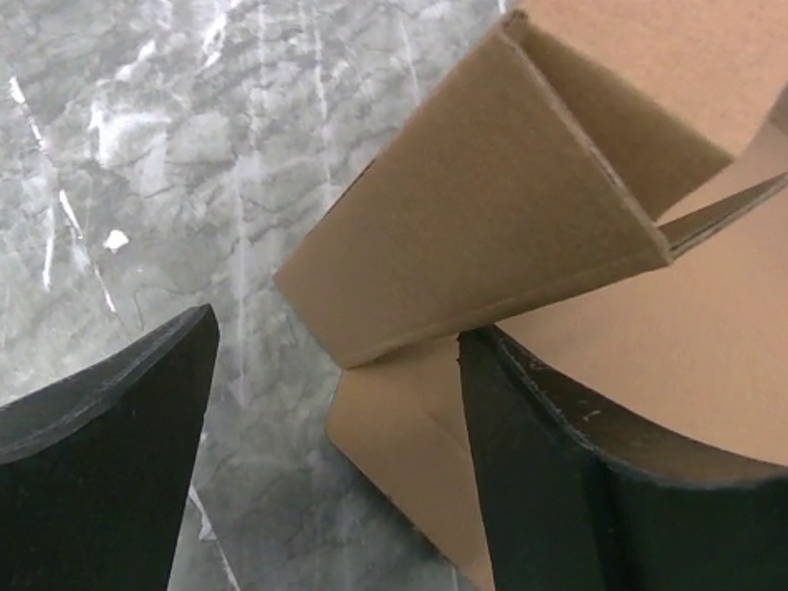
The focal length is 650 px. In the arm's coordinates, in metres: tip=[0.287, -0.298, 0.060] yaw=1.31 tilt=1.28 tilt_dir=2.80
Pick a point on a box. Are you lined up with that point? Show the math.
Box: at (636, 108)
Spot straight below the gripper: (300, 365)
Gap right in the picture ≈ 0.020 m
Gap up in the picture ≈ 0.009 m
Picture right, in the arm's axes = (cos(yaw), sin(yaw)) = (cos(1.31), sin(1.31)) = (0.258, 0.966)
Picture up, in the arm's axes = (-sin(yaw), cos(yaw)) = (-0.966, 0.258)
Move = gap right × picture right + gap up × picture up = 0.020 × (0.258, 0.966) + 0.009 × (-0.966, 0.258) = (-0.004, 0.022) m
Target = tip + move = (0.287, -0.298) + (-0.004, 0.022) = (0.283, -0.276) m
Distance to move = √((-0.004)² + 0.022²) = 0.022 m
Lined up (within 0.02 m)? 0.022 ≥ 0.02, so no
